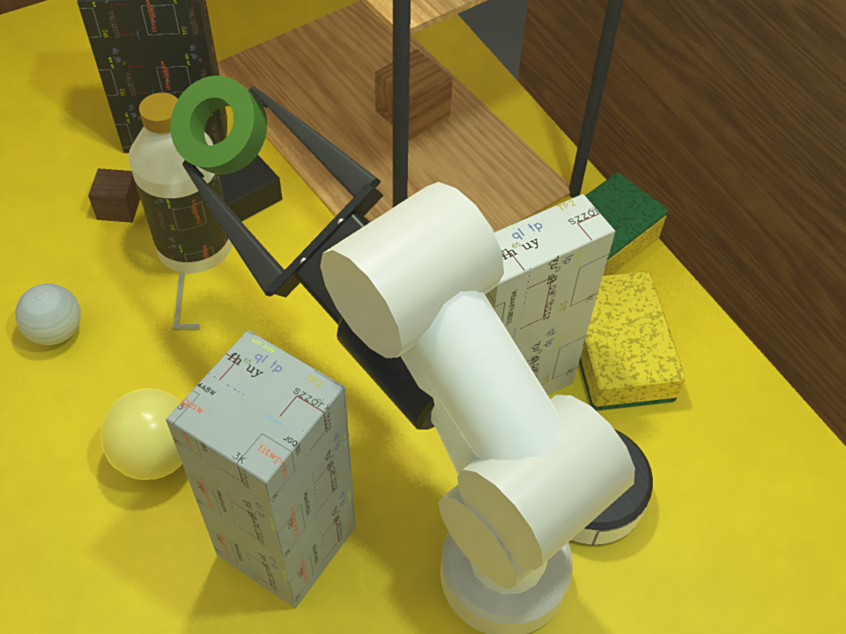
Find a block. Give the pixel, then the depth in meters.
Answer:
(114, 195), 0.875 meters

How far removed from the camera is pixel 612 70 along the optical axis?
135.5cm

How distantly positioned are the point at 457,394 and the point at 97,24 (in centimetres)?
48.6

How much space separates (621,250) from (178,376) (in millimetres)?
380

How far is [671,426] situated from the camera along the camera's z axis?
0.795 meters

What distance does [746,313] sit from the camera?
51.51 inches

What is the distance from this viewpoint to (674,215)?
4.474 feet

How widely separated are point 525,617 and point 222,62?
0.629 m

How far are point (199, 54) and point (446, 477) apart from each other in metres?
0.413

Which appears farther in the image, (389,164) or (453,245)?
(389,164)

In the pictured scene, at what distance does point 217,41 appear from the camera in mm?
1040

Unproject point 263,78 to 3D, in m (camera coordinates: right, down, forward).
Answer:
(-0.158, -0.236, 1.003)

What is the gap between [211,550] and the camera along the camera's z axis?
728mm

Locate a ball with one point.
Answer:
(48,314)

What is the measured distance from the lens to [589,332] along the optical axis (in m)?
0.801

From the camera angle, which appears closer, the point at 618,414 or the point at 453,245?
the point at 453,245

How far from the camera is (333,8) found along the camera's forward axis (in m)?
1.075

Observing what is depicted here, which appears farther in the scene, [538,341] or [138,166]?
[138,166]

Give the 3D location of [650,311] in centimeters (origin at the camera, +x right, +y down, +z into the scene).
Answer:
(18.3, -0.5, 81.4)
